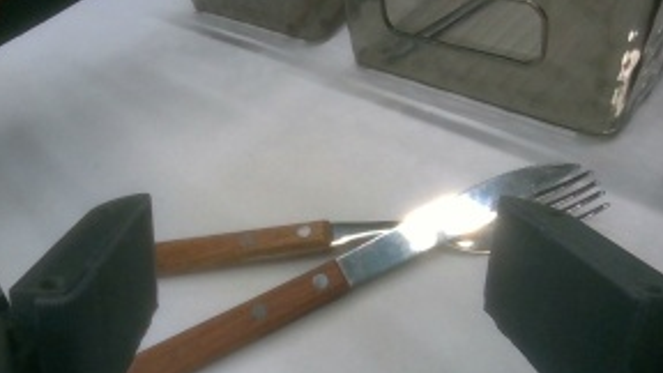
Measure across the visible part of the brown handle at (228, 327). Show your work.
True span ≈ 1.5 cm
Edges: (221, 313), (239, 348)
Span in pixels = √((239 - 221)² + (348 - 313)²) = 39 px
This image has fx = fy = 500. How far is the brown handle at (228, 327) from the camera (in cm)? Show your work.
Depth = focal length · true span / span in pixels = 500 · 1.5 / 39 = 19.2 cm
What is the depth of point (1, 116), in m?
0.389
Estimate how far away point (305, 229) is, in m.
0.216
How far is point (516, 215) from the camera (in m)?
0.090
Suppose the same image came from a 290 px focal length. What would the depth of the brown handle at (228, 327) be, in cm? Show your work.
Depth = focal length · true span / span in pixels = 290 · 1.5 / 39 = 11.2 cm
